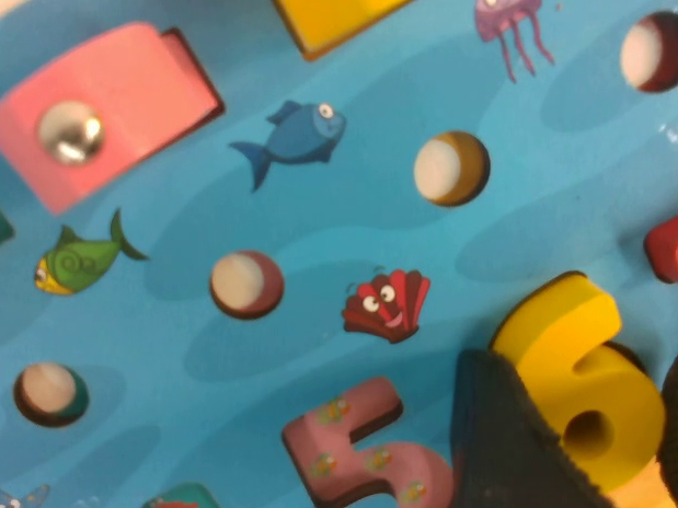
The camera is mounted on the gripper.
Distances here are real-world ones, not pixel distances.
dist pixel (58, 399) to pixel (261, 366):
0.035 meters.
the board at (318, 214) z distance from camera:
0.107 meters.
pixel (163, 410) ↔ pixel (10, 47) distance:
0.062 meters.
